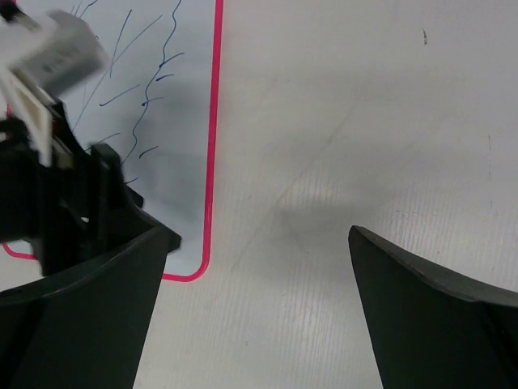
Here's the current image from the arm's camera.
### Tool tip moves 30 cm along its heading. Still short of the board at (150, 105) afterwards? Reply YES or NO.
NO.

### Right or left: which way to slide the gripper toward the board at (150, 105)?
left

